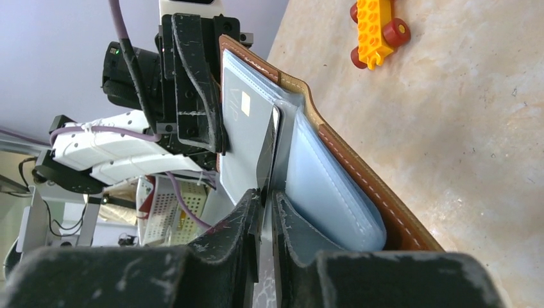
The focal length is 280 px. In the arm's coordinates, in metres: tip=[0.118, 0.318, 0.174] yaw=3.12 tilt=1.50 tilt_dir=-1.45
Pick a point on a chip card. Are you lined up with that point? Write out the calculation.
Chip card: pixel (242, 121)
Going straight down, the gripper lands at: (450, 232)
Offset right in the picture ≈ 0.009 m, ignoring height (the point only appears left of the landing spot because of the viewpoint)
Offset up in the picture ≈ 0.035 m
Picture right, in the arm's axes = (cos(yaw), sin(yaw)) = (cos(3.12), sin(3.12)) = (-1.000, 0.022)
Picture up, in the arm's axes = (-sin(yaw), cos(yaw)) = (-0.022, -1.000)
Move = offset right * picture right + offset up * picture up = 0.009 * (-1.000, 0.022) + 0.035 * (-0.022, -1.000) = (-0.010, -0.035) m
New position = tip + move = (0.118, 0.318) + (-0.010, -0.035) = (0.108, 0.283) m
Length of the move = sqrt((-0.010)^2 + (-0.035)^2) = 0.036 m
Lined up (within 0.02 m)? 0.036 >= 0.02, so no
